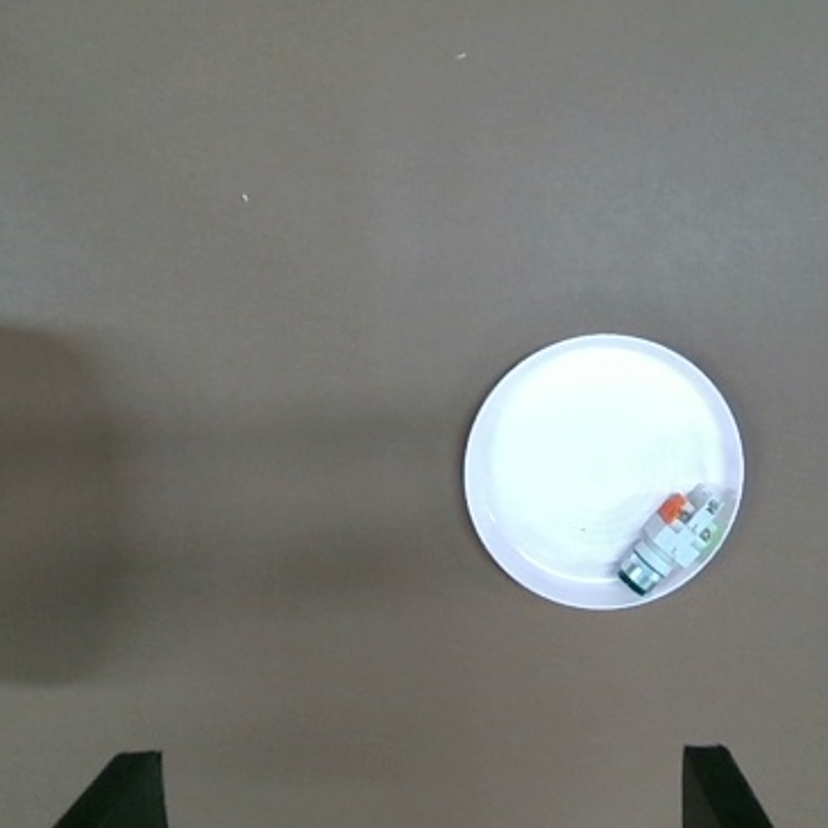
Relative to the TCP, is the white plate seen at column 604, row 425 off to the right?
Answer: yes
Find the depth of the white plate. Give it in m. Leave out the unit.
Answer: 0.591
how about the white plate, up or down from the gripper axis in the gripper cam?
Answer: up
